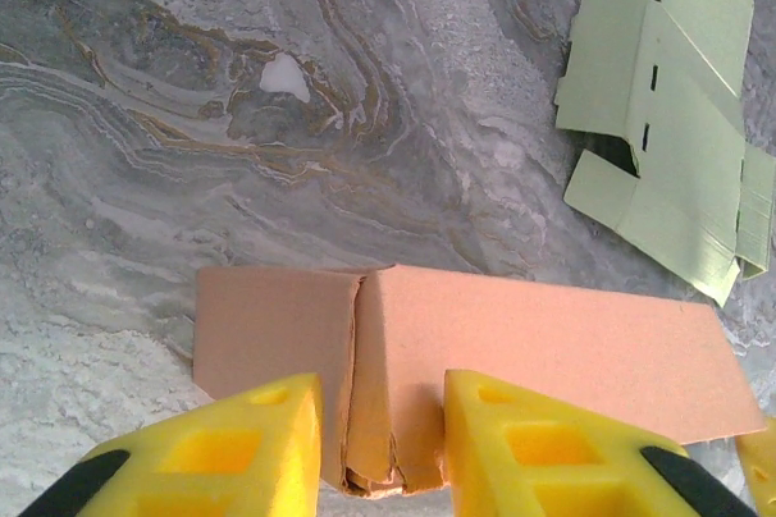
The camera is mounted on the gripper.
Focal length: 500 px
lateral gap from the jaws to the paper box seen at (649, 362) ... Right 8 cm
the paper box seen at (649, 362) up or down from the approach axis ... Down
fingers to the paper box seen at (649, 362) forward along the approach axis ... 4 cm
